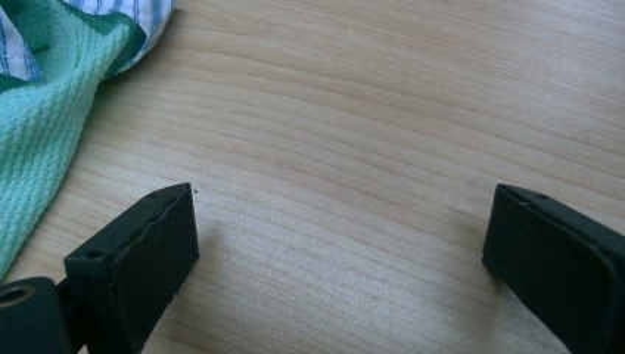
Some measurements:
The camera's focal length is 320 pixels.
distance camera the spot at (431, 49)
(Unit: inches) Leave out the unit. 5.4
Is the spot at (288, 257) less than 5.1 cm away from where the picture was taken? No.
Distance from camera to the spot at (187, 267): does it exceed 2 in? Yes.
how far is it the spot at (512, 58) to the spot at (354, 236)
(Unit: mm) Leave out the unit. 106
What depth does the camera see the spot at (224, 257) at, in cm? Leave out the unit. 9.7
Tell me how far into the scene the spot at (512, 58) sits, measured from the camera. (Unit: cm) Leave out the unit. 13.5
